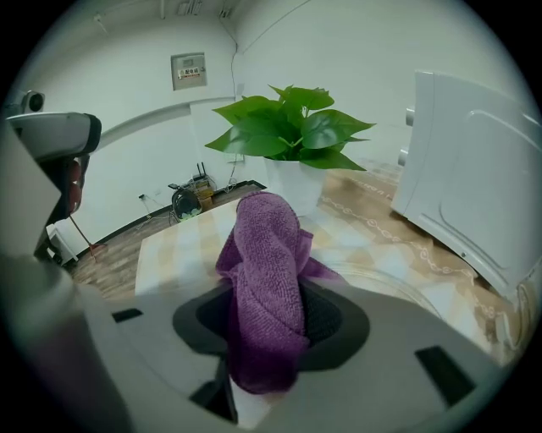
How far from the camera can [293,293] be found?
0.209 feet

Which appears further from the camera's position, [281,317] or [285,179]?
[285,179]

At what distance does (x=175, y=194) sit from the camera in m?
1.35

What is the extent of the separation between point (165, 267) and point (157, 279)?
0.02 meters

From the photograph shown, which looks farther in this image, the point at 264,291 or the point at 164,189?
the point at 164,189

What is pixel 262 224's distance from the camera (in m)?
0.08

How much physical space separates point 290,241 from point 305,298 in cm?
3.9

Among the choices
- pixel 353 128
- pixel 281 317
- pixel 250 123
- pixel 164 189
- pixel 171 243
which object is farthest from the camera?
pixel 164 189

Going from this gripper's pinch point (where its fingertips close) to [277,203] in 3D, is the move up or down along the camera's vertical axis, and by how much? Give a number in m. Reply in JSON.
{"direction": "up", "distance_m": 0.062}

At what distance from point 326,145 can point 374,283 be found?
6.13 inches

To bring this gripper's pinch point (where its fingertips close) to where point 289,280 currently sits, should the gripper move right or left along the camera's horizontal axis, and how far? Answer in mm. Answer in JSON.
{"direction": "right", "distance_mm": 17}

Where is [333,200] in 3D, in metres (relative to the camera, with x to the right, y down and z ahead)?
(0.133, -0.031, 0.255)

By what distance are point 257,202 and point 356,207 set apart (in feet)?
0.73

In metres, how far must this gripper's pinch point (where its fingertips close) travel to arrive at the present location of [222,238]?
0.11

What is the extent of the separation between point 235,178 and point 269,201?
2184mm

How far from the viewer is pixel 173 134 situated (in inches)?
53.42

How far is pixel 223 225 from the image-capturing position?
21.5 cm

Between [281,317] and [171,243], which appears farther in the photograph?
[171,243]

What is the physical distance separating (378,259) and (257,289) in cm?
15.4

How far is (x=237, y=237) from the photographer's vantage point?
0.271ft

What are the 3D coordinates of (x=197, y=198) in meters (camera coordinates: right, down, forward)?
(-0.939, -0.209, 1.516)

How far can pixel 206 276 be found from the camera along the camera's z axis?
0.13 m

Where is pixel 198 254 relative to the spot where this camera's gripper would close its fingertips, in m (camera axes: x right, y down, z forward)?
(-0.094, 0.003, 0.055)

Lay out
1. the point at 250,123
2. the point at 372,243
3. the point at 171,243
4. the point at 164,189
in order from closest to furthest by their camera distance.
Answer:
the point at 250,123 < the point at 372,243 < the point at 171,243 < the point at 164,189

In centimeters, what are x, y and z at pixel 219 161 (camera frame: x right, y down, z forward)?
(-80.1, -84.5, 185.9)

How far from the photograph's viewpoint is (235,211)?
251 millimetres

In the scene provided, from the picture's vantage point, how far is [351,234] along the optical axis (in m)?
0.17
